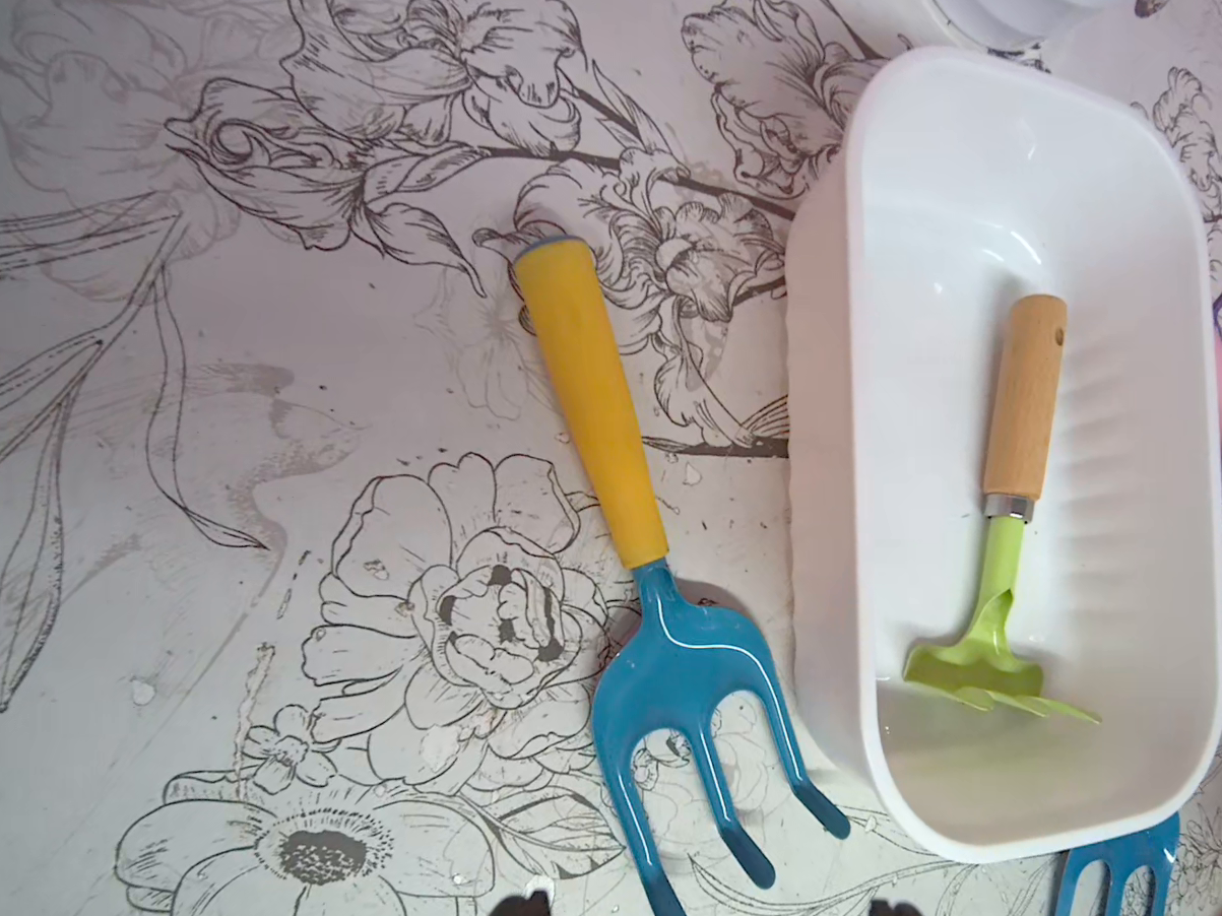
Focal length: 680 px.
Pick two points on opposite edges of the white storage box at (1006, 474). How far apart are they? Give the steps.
True span ≈ 24.5 cm
Opposite edges: (1000, 61), (1012, 857)
Span in pixels = sqrt((1012 - 1000)^2 + (857 - 61)^2) = 796 px
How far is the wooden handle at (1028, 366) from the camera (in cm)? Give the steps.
True span ≈ 7.9 cm
Opposite edges: (1011, 495), (1039, 295)
Span in pixels = sqrt((1039 - 1011)^2 + (495 - 295)^2) = 202 px
Distance = focal length * true span / span in pixels = 680 * 7.9 / 202 = 26.6 cm
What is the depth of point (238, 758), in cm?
19.9
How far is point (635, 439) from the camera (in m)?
0.228
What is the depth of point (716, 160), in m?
0.262
